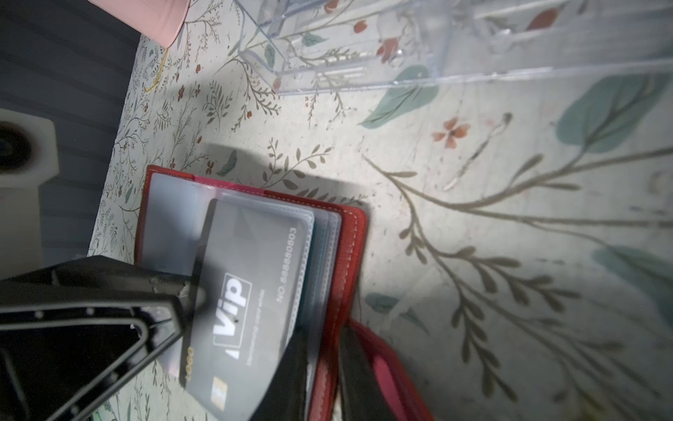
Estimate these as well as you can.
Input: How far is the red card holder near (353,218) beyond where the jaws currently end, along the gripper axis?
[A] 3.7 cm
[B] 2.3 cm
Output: B
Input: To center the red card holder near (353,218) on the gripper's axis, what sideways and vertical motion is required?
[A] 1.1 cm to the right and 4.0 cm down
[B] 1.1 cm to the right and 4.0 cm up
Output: B
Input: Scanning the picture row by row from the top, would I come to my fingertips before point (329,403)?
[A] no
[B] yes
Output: B
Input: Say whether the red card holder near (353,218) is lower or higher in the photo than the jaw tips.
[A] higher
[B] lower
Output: A
